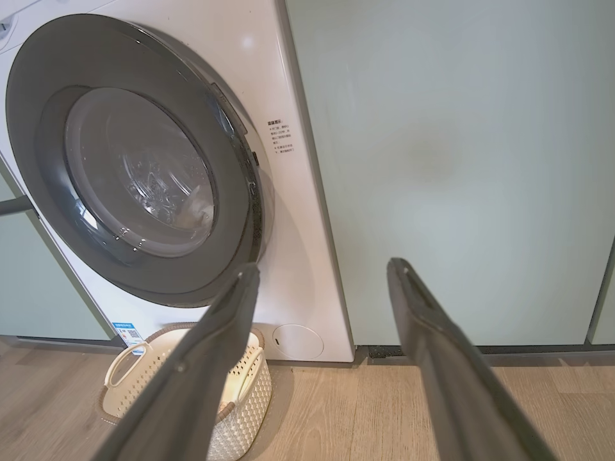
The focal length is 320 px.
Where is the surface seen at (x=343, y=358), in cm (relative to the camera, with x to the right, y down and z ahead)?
(7.5, 27.2, 65.7)

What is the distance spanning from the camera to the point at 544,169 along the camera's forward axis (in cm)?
42.2

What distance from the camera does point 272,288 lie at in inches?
22.61

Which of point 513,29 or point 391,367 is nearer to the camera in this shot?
point 513,29

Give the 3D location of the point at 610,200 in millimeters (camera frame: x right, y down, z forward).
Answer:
(454, -45, 433)

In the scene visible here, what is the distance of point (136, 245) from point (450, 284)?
565 millimetres

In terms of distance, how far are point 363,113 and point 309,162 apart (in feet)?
0.33

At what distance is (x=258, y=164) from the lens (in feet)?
1.50

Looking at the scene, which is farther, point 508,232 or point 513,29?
point 508,232

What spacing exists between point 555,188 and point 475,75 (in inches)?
8.37

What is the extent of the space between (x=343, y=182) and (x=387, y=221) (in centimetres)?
9.5

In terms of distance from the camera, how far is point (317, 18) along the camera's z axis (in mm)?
358

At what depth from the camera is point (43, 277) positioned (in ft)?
2.62

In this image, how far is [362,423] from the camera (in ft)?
1.82

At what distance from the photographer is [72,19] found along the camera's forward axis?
0.38 metres

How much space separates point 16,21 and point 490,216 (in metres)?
0.71

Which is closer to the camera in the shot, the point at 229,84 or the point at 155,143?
the point at 229,84

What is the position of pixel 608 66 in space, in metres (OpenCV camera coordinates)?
(0.369, -0.202, 0.348)

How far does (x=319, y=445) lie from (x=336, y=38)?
2.051 ft

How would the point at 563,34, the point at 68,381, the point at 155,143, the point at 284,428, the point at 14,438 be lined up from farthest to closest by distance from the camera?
the point at 68,381 > the point at 14,438 > the point at 284,428 > the point at 155,143 > the point at 563,34

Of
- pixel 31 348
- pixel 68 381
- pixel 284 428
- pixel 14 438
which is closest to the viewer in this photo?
pixel 284 428

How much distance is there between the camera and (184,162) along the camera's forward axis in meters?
0.48

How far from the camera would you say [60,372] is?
2.752 feet
